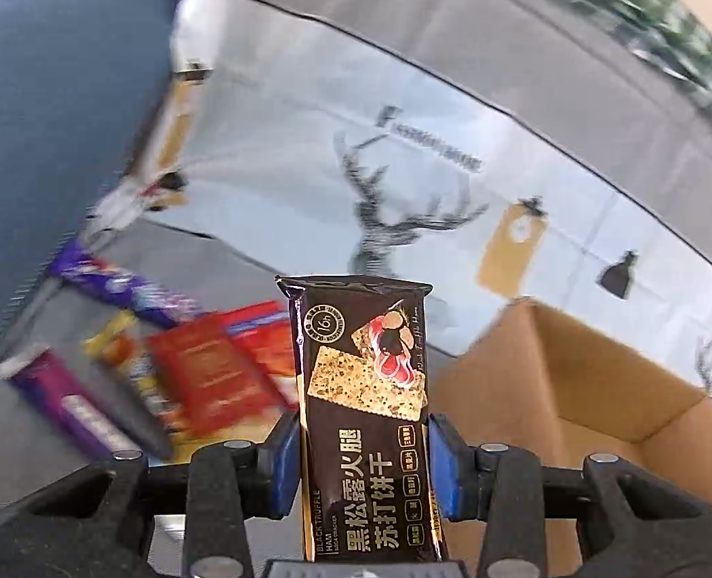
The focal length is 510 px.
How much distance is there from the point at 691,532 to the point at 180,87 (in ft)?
1.499

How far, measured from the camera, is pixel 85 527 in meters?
0.064

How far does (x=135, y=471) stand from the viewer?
8.4cm

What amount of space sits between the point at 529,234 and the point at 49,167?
0.525 meters

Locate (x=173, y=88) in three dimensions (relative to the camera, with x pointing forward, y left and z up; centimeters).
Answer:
(40.3, 16.2, 17.9)

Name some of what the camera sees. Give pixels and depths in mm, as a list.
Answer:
- black cracker packet [365, 390]: 145 mm
- deer-print cover [416, 174]: 551 mm
- open cardboard box [599, 390]: 435 mm

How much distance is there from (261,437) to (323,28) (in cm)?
41.7

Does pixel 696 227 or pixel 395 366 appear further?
pixel 696 227

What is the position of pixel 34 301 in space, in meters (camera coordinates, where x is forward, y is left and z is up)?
(0.302, 0.225, -0.007)

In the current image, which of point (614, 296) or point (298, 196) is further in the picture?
point (614, 296)

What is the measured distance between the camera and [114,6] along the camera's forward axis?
0.343 metres

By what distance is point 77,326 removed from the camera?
1.035 feet

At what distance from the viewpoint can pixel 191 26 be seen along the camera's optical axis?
40.3cm

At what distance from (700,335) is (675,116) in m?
0.340

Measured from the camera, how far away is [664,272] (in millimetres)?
628

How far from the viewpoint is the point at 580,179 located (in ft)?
1.906

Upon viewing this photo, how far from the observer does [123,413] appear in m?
0.290

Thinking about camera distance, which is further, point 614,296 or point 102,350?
point 614,296
